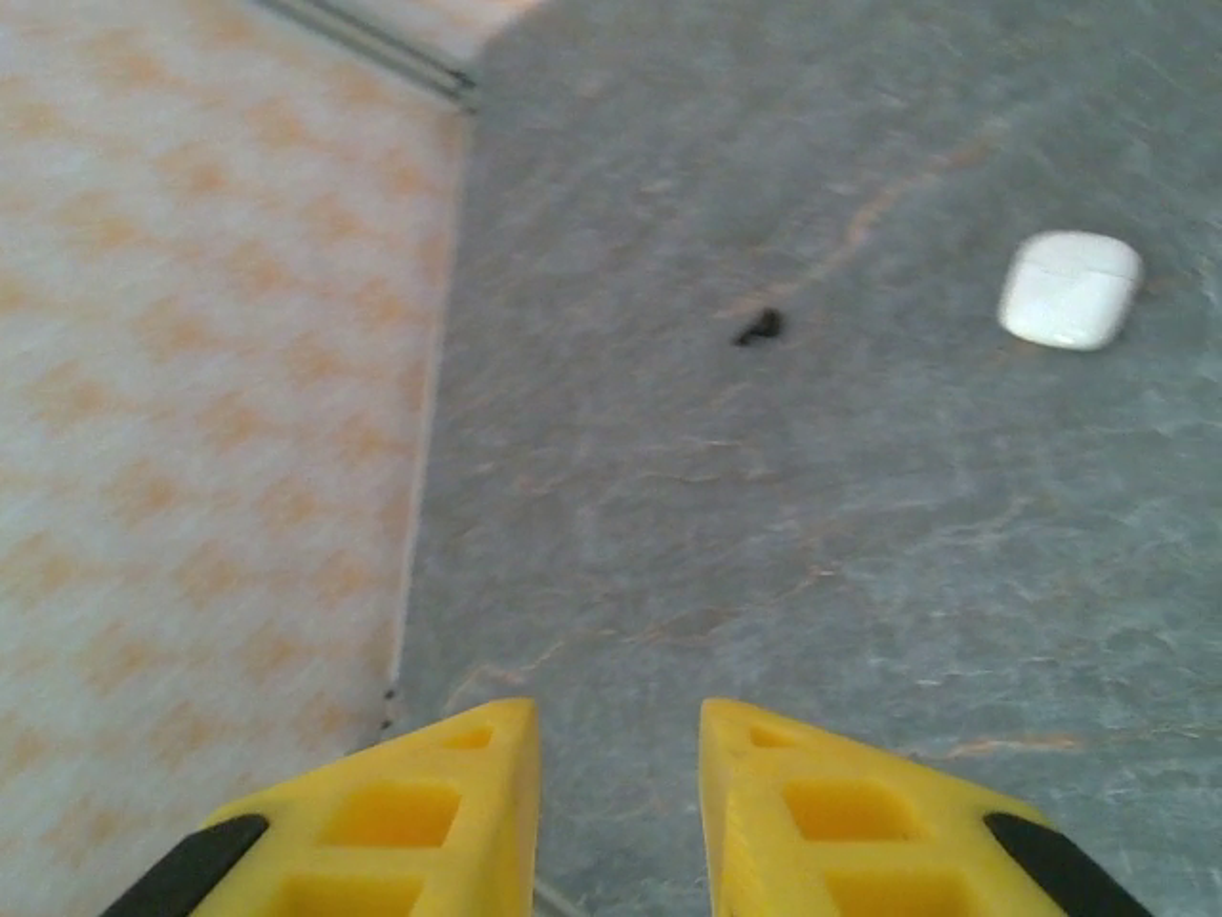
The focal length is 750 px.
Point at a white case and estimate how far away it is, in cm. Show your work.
Pixel: (1070, 291)
Edge pixels: (1050, 346), (1088, 234)
Size in pixels = √((1088 - 1050)² + (346 - 234)²) = 118 px
True size ≈ 4.5 cm
Depth = focal length × true size / size in pixels = 750 × 4.5 / 118 = 28.6 cm
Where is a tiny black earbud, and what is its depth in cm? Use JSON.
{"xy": [758, 329], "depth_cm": 42.9}
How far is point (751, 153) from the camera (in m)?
0.458
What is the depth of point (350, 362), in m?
0.761
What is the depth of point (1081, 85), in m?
0.321
